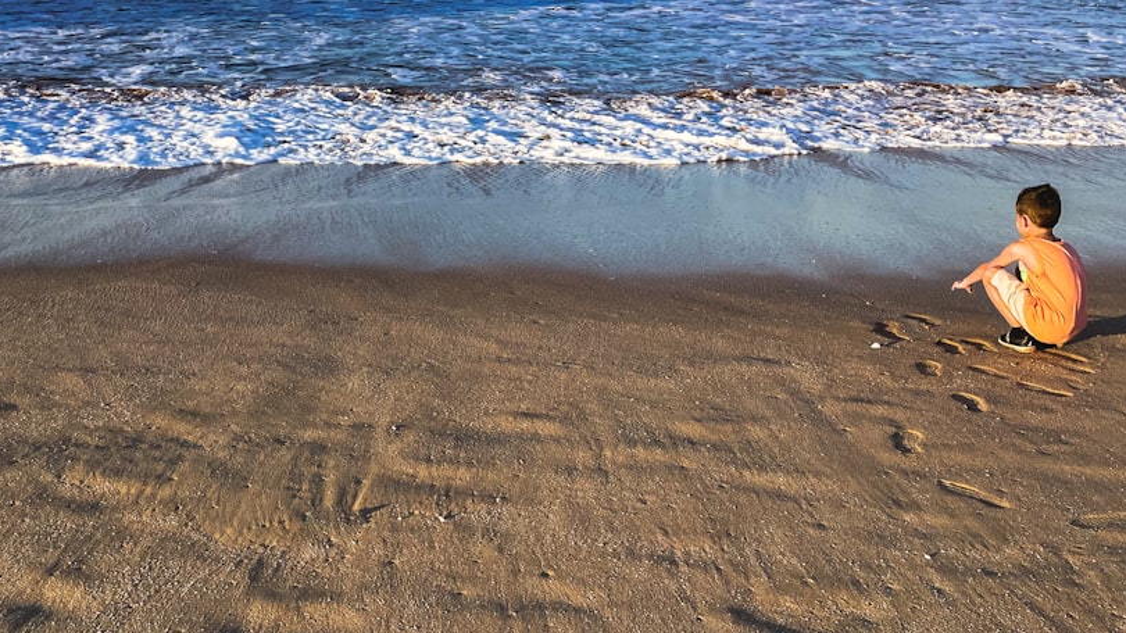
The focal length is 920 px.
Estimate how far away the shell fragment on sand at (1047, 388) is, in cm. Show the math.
Edges: (1014, 382), (1073, 395)
Physical size ≈ 18.7 cm
Apparent size = sqrt((1073 - 1014)^2 + (395 - 382)^2) = 60 px
Distance = focal length * physical size / apparent size = 920 * 18.7 / 60 = 286.7 cm
